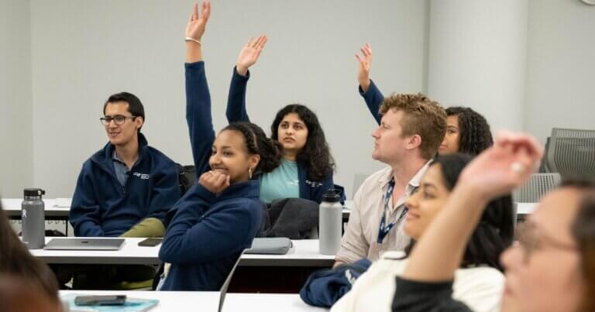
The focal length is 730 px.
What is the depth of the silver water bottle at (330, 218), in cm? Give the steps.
Edges: (330, 189), (330, 255)
True span ≈ 27.7 cm
Span in the image = 255 - 189 = 66 px
Distance from the camera = focal length · true span / span in the image = 730 · 27.7 / 66 = 306.4 cm
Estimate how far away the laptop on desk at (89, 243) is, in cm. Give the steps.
Edges: (45, 243), (123, 243)
True span ≈ 33.1 cm
Span in the image = 123 - 45 = 78 px
Distance from the camera = focal length · true span / span in the image = 730 · 33.1 / 78 = 309.8 cm
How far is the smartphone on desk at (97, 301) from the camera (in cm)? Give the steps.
Edges: (73, 300), (125, 300)
True span ≈ 15.3 cm
Span in the image = 125 - 73 = 52 px
Distance from the camera = focal length · true span / span in the image = 730 · 15.3 / 52 = 214.8 cm
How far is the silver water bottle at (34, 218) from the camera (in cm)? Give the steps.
Edges: (33, 188), (32, 249)
True span ≈ 25.8 cm
Span in the image = √((33 - 32)² + (249 - 188)²) = 61 px
Distance from the camera = focal length · true span / span in the image = 730 · 25.8 / 61 = 308.8 cm
